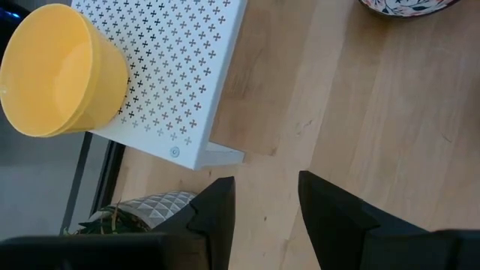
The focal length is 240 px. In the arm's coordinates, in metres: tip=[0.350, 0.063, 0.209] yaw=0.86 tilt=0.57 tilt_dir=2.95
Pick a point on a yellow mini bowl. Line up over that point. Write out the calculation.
Yellow mini bowl: at (64, 71)
Spot straight below the gripper: (301, 174)
Gap right in the image ≈ -0.232 m
Gap up in the image ≈ 0.108 m
Image right, in the arm's axes = (cos(yaw), sin(yaw)) = (cos(0.86), sin(0.86)) = (0.652, 0.758)
Image up, in the arm's axes = (-sin(yaw), cos(yaw)) = (-0.758, 0.652)
Move = gap right × image right + gap up × image up = -0.232 × (0.652, 0.758) + 0.108 × (-0.758, 0.652) = (-0.233, -0.105) m
New position = tip + move = (0.350, 0.063) + (-0.233, -0.105) = (0.117, -0.042) m
Length of the move = √((-0.233)² + (-0.105)²) = 0.256 m
Lined up already (within 0.02 m)? 0.256 ≥ 0.02, so no
